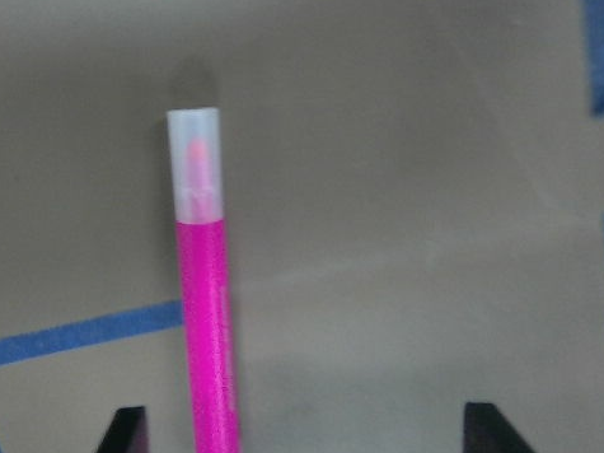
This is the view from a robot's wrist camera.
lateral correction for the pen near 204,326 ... left
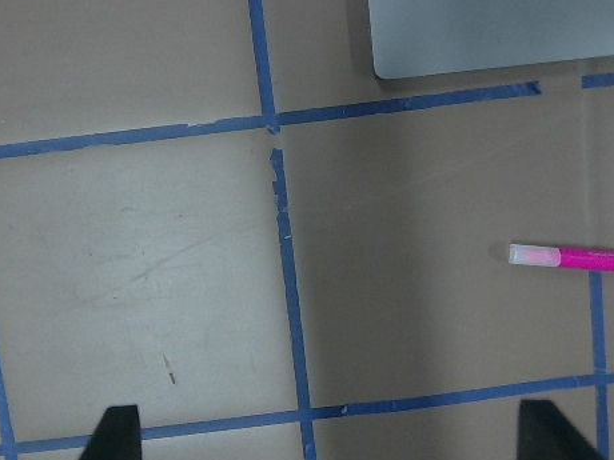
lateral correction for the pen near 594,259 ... right
